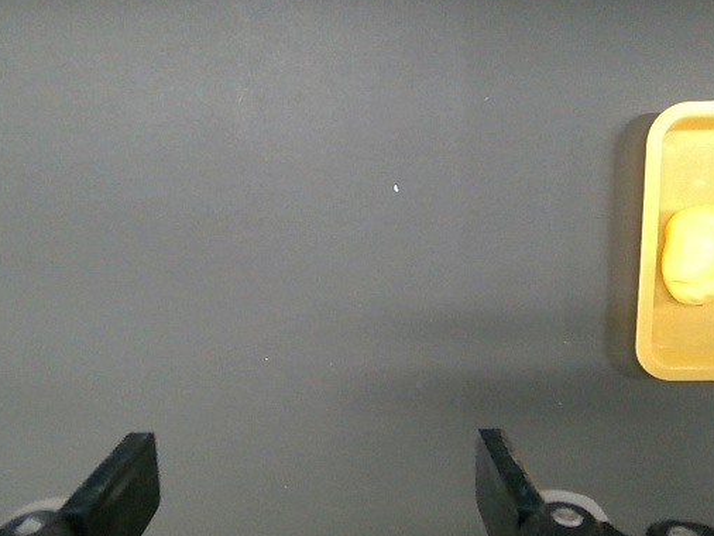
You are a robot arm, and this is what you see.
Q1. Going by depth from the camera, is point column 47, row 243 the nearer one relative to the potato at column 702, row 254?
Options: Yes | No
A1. No

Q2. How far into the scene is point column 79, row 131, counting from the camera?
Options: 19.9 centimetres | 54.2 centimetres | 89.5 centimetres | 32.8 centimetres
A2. 54.2 centimetres

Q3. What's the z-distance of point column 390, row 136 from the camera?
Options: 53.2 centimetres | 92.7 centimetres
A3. 53.2 centimetres

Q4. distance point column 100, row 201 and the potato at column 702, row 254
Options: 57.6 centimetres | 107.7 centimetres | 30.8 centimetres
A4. 57.6 centimetres

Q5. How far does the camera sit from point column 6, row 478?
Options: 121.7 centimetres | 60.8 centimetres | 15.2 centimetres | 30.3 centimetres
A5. 60.8 centimetres

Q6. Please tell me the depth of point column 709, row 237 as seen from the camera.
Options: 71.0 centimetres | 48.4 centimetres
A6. 48.4 centimetres

